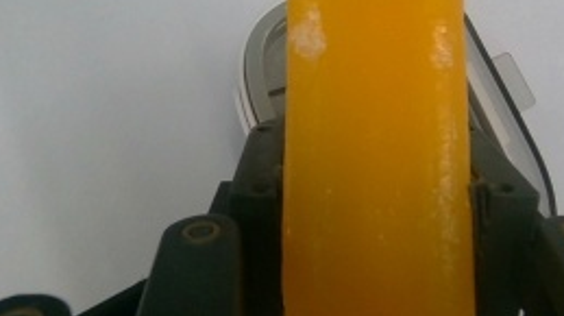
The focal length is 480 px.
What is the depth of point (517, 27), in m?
0.225
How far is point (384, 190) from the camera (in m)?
0.072
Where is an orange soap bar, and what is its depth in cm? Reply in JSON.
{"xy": [377, 221], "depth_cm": 7.2}
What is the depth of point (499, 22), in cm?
22.6
